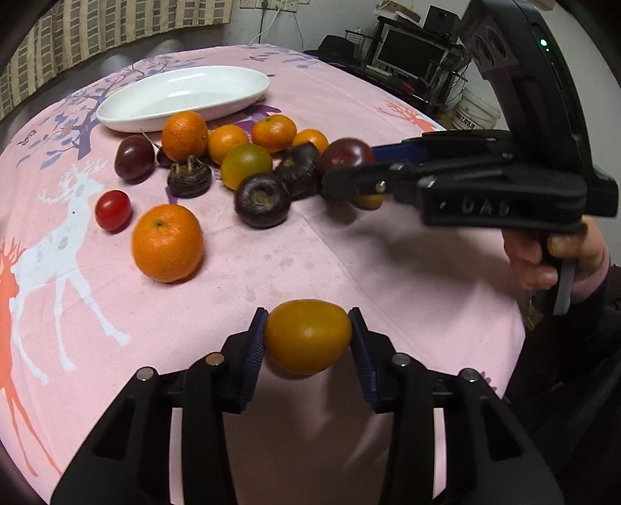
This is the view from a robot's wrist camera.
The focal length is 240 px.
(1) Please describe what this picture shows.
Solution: Two black grippers, one of them held by a person's hand, are positioned over a table with assorted fruits, dark round items and a white dish.
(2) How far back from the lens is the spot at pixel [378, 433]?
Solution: Around 9.7 cm
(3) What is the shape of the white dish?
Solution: The white dish is oval.
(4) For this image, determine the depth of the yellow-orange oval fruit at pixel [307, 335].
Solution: Around 9.2 cm
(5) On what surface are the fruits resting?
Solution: A pink patterned tablecloth
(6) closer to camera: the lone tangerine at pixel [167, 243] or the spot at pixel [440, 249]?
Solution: The lone tangerine at pixel [167, 243]
